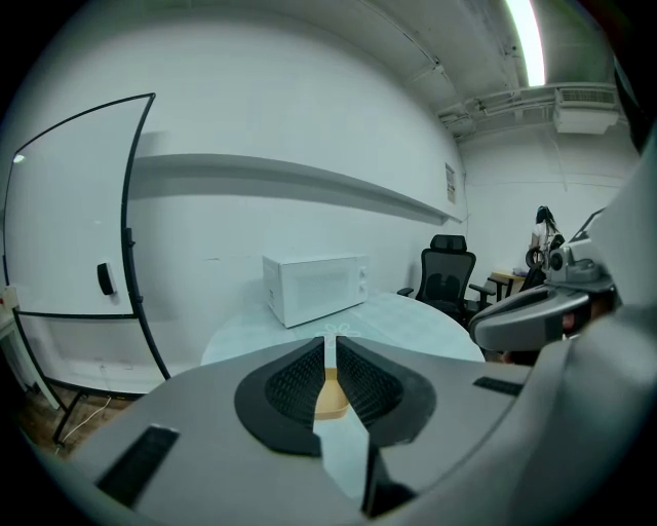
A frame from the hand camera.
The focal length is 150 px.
point x=389, y=181 vs point x=375, y=262, which is further away
Answer in a sentence. -> It would be point x=375, y=262.
Quick sanity check: point x=379, y=133 more than 56cm out from the camera? Yes or no? -> yes
Could you work out the distance between point x=319, y=318 and point x=356, y=148? Tell me briefly. -> Straight line: 105.2cm.
